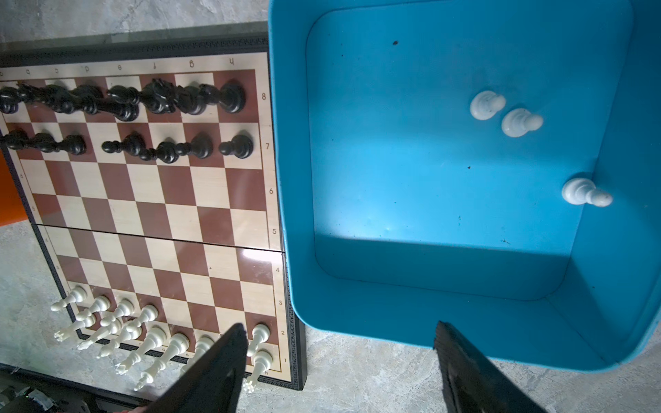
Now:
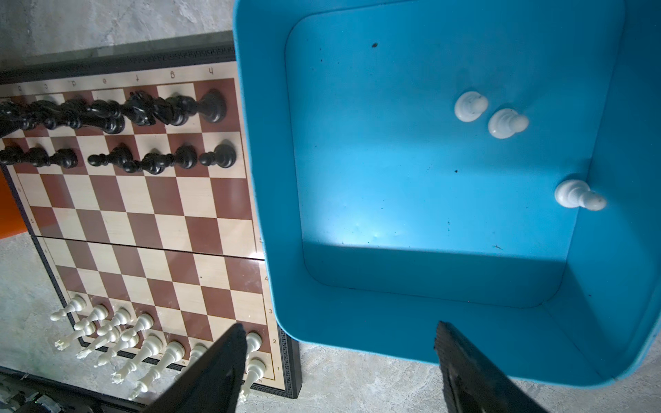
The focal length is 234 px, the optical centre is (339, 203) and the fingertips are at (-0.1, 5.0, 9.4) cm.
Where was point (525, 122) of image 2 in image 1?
[539, 121]
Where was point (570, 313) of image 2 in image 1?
[574, 304]
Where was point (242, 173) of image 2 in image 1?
[259, 164]
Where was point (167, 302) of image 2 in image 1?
[173, 293]
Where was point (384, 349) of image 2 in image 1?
[395, 336]
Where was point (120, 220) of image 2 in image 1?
[128, 209]
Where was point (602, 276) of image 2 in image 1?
[606, 269]
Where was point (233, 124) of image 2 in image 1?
[251, 115]
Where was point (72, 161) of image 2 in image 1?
[81, 148]
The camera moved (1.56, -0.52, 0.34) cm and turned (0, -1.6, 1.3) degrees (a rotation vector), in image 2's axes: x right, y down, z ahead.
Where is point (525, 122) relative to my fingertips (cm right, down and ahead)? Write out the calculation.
In image 1: (539, 121)
Lens distortion: small
Without the rotation = (539, 121) rotated by (0, 1.6, -1.3) degrees = (549, 114)
Disparity in x = 549 - 525 = 24 px
Pixels from centre = 549 - 339 = 210 px
Depth = (focal length · move right - pixels from centre · move ahead) / disparity = (234 · 1.56 - 210 · 0.34) / 24 = (365.04 - 71.4) / 24 = 293.64 / 24 = 12.2 cm
Right of the camera ≈ 9.7 cm
Down from the camera ≈ -4.0 cm
From the fingertips = (right, down, depth) - fingertips = (9.7, -4.0, 12.2) - (-0.1, 5.0, 9.4) = (9.8, -9.0, 2.8) cm
If I closed now, would that point be between the fingertips? no
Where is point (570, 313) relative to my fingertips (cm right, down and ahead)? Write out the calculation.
In image 1: (574, 304)
Lens distortion: small
Without the rotation = (574, 304) rotated by (0, 1.6, -1.3) degrees = (590, 301)
Disparity in x = 590 - 570 = 20 px
Pixels from centre = 590 - 339 = 251 px
Depth = (focal length · move right - pixels from centre · move ahead) / disparity = (234 · 1.56 - 251 · 0.34) / 20 = (365.04 - 85.34) / 20 = 279.7 / 20 = 14.0 cm
Right of the camera ≈ 13.9 cm
Down from the camera ≈ 6.2 cm
From the fingertips = (right, down, depth) - fingertips = (13.9, 6.2, 14.0) - (-0.1, 5.0, 9.4) = (14.0, 1.2, 4.6) cm
If I closed now, would that point be between the fingertips? no
